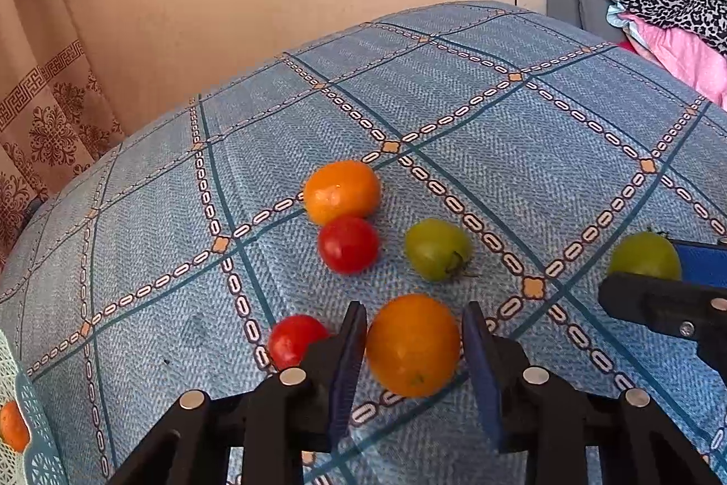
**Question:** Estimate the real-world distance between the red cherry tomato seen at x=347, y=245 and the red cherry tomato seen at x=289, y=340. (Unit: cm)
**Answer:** 5.0

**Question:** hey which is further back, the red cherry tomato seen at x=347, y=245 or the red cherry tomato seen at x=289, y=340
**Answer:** red cherry tomato seen at x=347, y=245

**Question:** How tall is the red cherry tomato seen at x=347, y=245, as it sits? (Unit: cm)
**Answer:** 2.2

